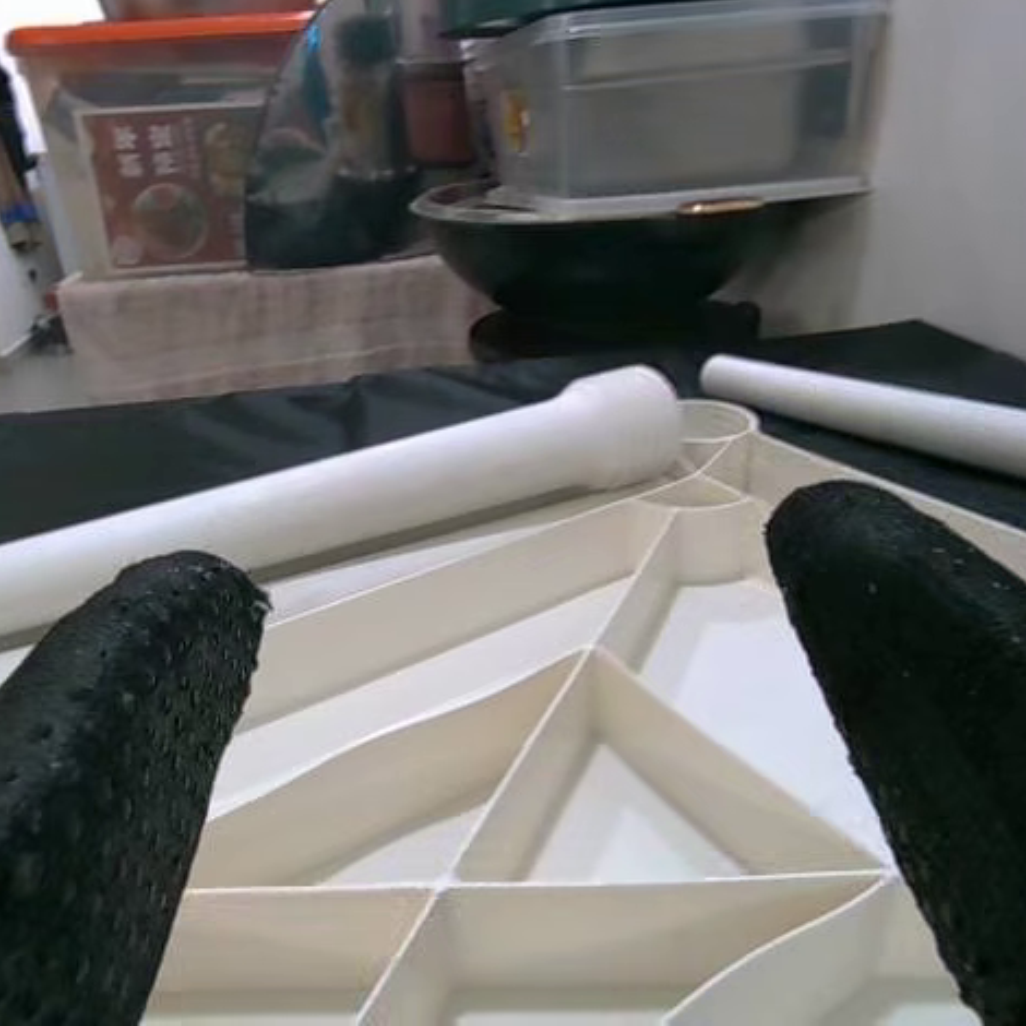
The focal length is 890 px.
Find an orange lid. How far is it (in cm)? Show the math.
Pixel: (36, 42)
Opposite edges: (7, 43), (312, 20)
Span in pixels = sqrt((312 - 7)^2 + (43 - 20)^2) = 306 px
Physical span ≈ 33.9 cm
Distance from the camera = focal length * physical span / span in pixels = 890 * 33.9 / 306 = 98.6 cm
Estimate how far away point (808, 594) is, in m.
0.096
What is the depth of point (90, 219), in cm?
106.3
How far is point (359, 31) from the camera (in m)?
1.040
